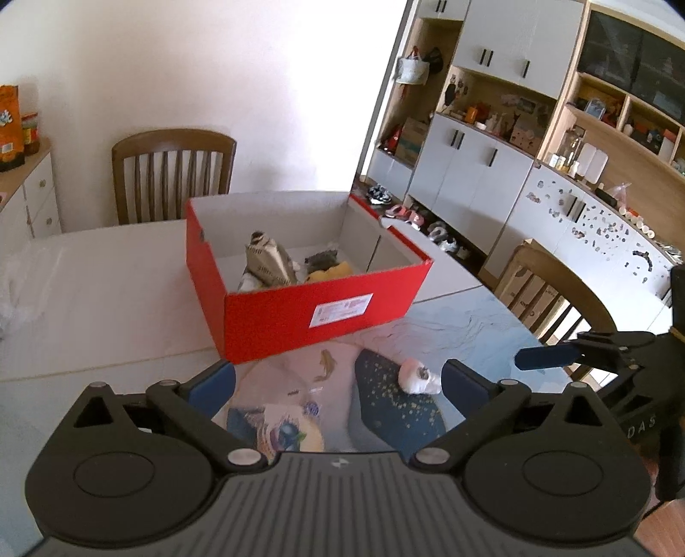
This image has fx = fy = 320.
Question: So how far away from us is the spot at pixel (x=540, y=379) in this picture? Tell me briefly.
Answer: Roughly 17.5 inches.

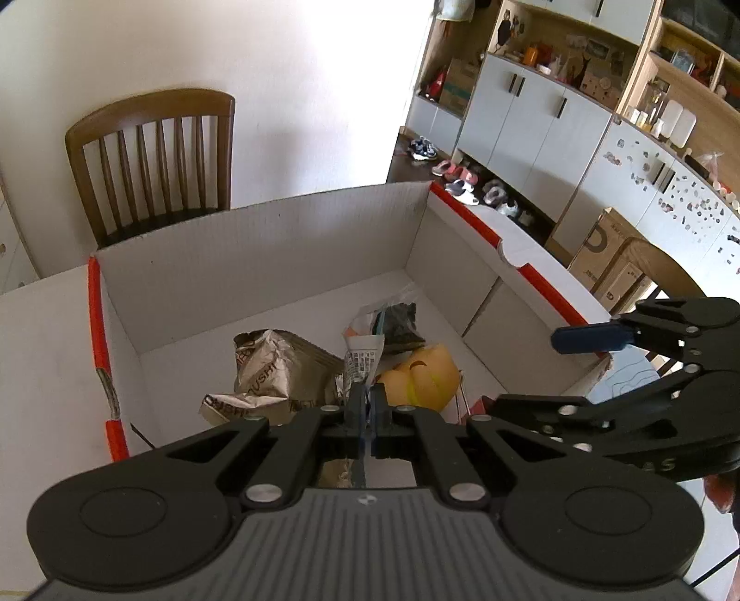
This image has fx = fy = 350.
Question: So how far away from us is the spot at pixel (x=465, y=178) in this picture? Tell me briefly.
Answer: Roughly 87.7 inches.

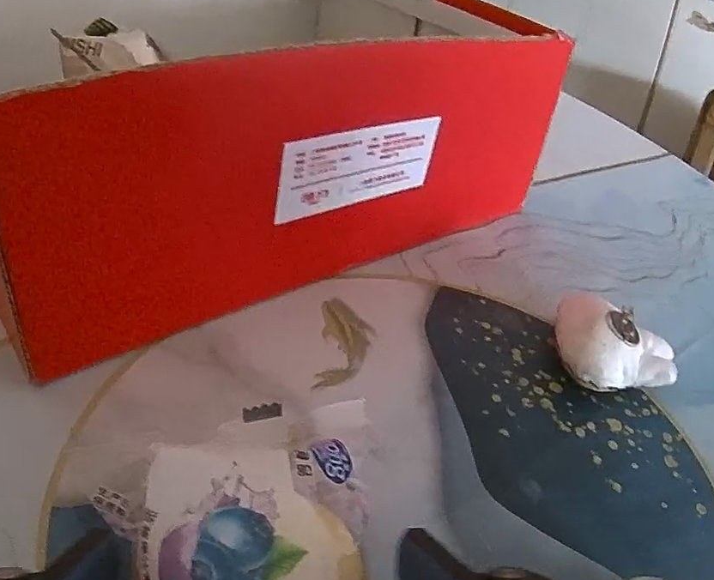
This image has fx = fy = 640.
Question: So how far away from us is the spot at pixel (x=509, y=171) in this picture? Tell me briefly.
Answer: Roughly 13.1 inches.

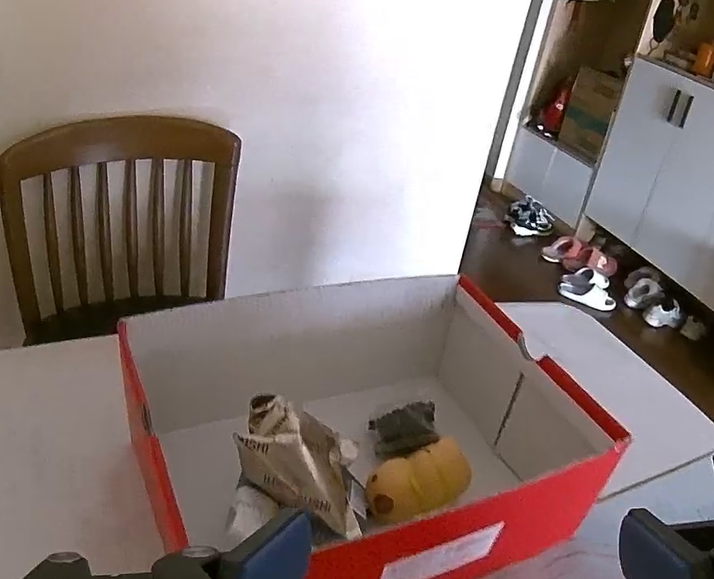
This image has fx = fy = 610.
Question: So how far away from us is the spot at pixel (x=630, y=260) in this picture? Tell me briefly.
Answer: Roughly 101.2 inches.

